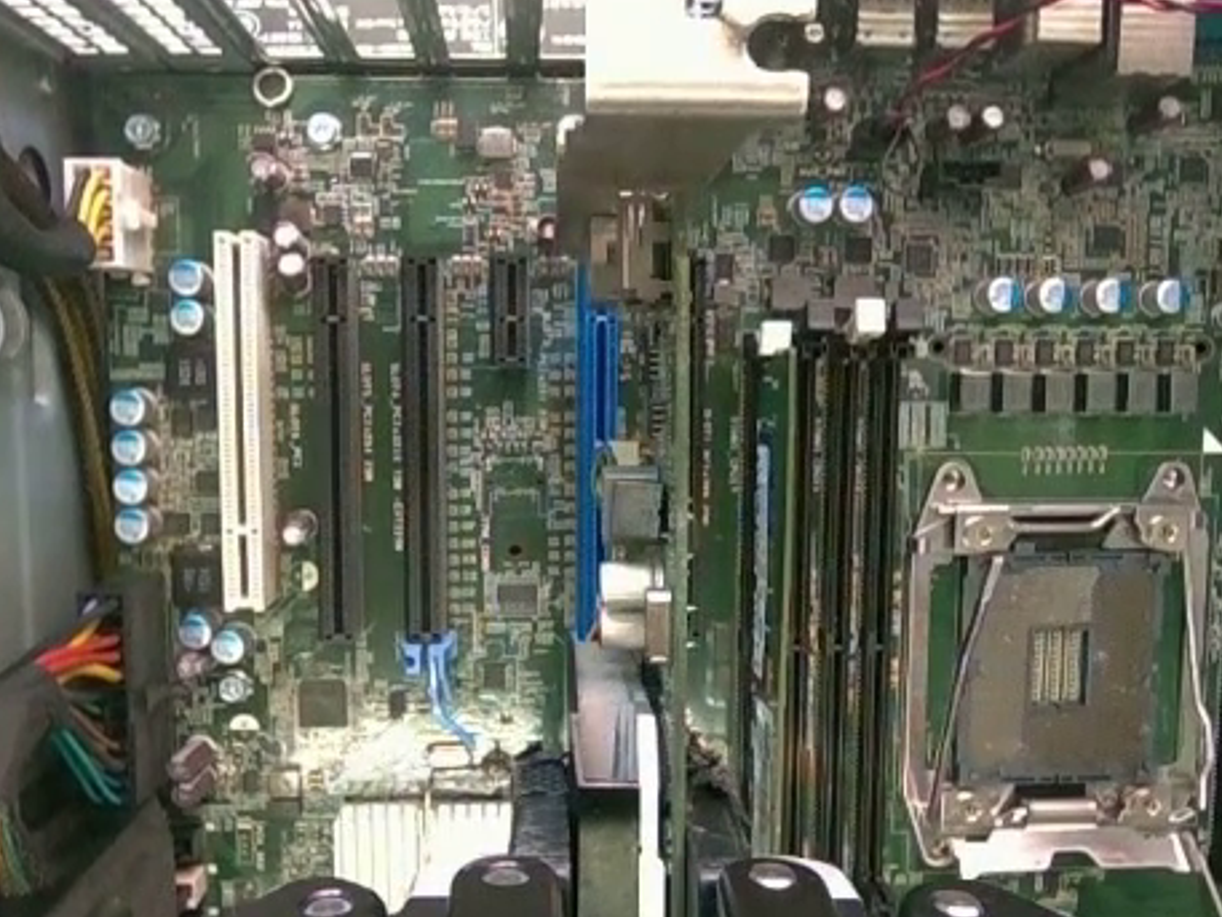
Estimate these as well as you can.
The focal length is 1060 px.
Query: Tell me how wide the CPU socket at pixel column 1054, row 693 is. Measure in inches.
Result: Best guess: 2.9 in.
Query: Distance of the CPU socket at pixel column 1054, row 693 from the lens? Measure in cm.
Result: Roughly 26.2 cm.
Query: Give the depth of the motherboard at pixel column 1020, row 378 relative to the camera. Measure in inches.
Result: Close to 9.8 in.
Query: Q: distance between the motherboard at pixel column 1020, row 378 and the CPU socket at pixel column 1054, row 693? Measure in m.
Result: It's about 0.080 m.
